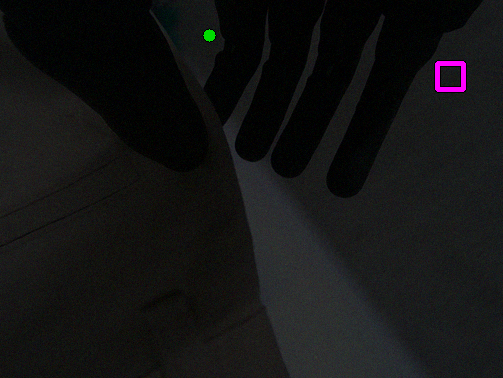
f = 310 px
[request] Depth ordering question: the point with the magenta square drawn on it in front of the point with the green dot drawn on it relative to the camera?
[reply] Yes.
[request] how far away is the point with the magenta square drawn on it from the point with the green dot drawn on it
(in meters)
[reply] Roughly 0.549 meters.
